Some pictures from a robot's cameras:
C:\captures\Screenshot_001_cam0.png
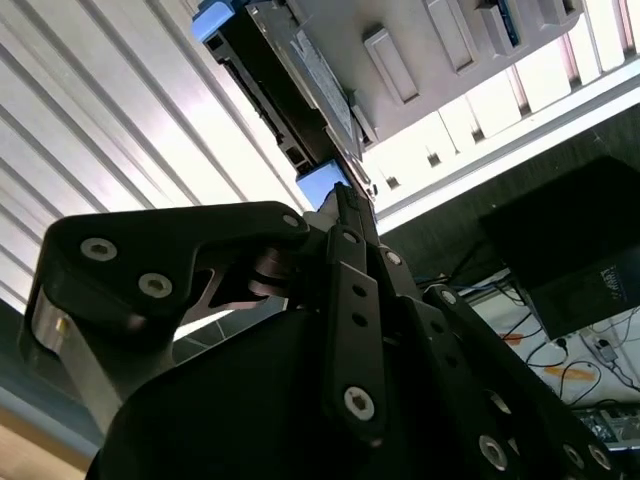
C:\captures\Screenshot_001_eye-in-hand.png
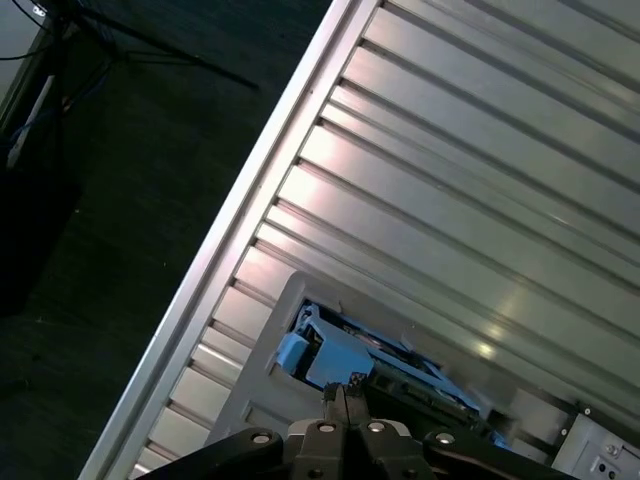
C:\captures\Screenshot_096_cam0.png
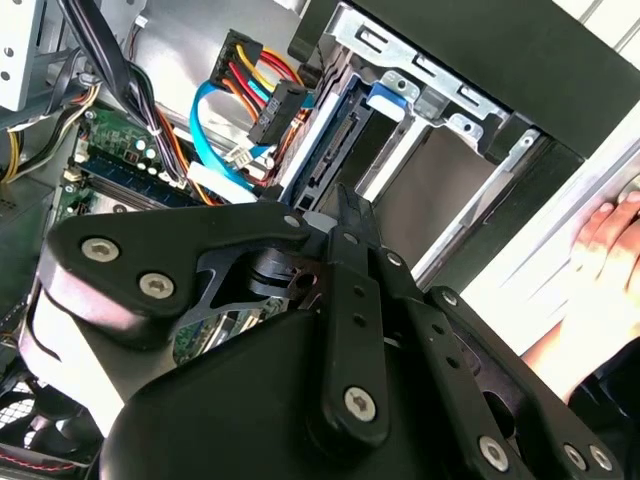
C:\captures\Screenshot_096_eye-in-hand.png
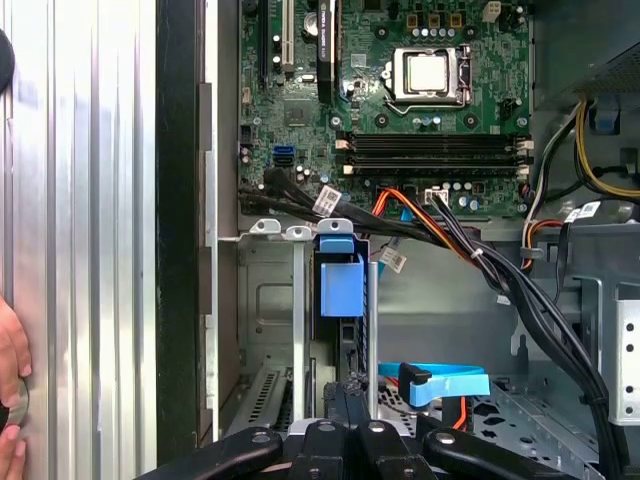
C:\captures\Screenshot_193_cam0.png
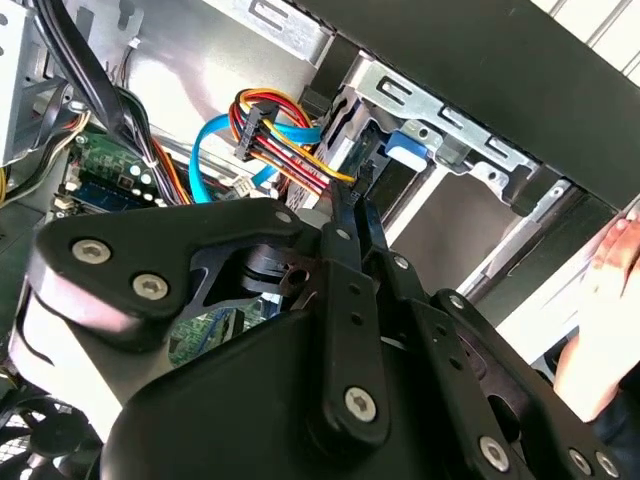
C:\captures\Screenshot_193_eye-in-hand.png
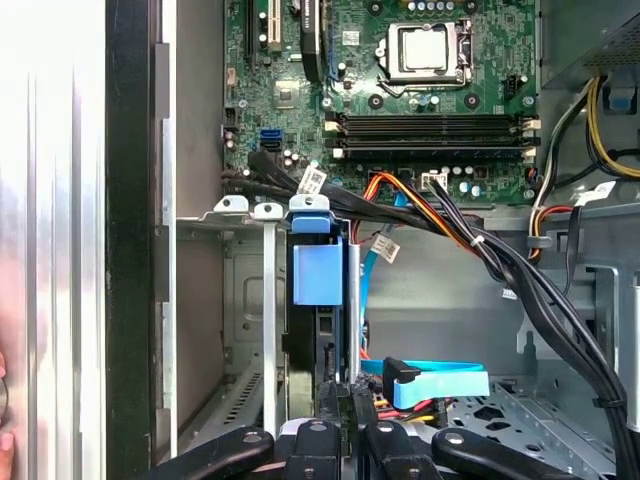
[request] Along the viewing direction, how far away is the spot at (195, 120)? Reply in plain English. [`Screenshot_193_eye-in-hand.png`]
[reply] Roughly 9.7 inches from the viewpoint.
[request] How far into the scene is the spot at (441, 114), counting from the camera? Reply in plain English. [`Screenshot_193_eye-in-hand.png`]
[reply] I'd estimate 11.9 inches.
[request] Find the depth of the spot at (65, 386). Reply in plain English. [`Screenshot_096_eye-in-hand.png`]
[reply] About 14.0 inches from the camera.
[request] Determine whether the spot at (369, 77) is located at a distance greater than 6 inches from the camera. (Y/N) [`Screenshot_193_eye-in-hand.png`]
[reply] Y.
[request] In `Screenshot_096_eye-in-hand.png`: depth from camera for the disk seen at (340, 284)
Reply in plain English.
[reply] It's about 7.6 inches away.
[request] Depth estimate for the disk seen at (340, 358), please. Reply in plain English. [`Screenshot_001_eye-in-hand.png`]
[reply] I'd estimate 7.3 inches.
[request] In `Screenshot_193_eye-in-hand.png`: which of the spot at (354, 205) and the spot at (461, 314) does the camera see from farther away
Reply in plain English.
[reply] The spot at (461, 314) is further.
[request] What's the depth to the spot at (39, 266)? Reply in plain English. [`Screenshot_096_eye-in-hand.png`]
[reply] It's roughly 13.9 inches from the lens.
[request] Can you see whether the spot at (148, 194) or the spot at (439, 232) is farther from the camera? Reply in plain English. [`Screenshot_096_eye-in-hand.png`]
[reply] The spot at (148, 194) is further.
